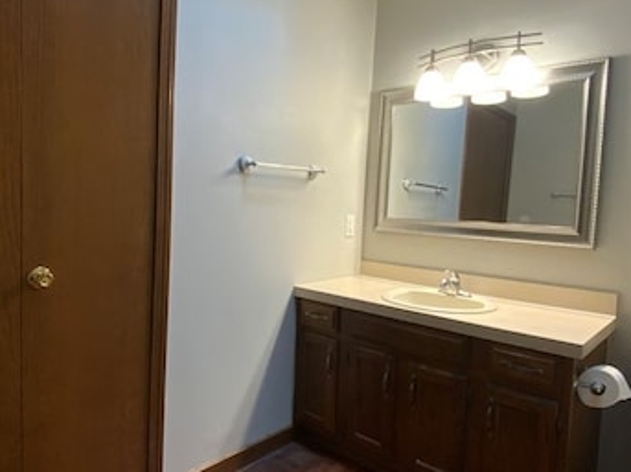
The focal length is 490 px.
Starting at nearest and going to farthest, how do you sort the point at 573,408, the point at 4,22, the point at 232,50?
the point at 4,22, the point at 573,408, the point at 232,50

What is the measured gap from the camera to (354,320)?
2.12 meters

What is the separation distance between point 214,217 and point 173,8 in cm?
77

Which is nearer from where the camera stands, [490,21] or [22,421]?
[22,421]

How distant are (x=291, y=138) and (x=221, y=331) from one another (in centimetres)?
91

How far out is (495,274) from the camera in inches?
88.9

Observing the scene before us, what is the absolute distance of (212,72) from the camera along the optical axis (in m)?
1.86

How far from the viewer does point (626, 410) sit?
1942mm

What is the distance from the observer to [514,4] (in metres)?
2.18

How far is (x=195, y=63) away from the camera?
180 centimetres

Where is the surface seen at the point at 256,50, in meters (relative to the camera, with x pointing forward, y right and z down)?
(2.02, -0.25, -0.77)

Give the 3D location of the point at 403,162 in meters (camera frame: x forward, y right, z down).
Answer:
(2.54, 0.46, -0.38)

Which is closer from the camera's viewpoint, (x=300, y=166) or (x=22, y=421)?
(x=22, y=421)

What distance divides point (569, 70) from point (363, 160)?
3.43 feet

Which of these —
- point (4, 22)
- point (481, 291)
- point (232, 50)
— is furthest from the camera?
point (481, 291)

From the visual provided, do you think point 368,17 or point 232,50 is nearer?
point 232,50

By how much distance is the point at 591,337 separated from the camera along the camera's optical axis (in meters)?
1.66

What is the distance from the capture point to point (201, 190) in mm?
1871

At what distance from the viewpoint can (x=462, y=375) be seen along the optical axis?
72.2 inches

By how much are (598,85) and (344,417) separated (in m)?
1.76

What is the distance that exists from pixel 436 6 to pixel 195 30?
1266mm

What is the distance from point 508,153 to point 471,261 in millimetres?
526

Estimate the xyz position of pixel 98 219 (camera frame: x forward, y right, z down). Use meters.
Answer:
(1.59, -0.72, -0.06)
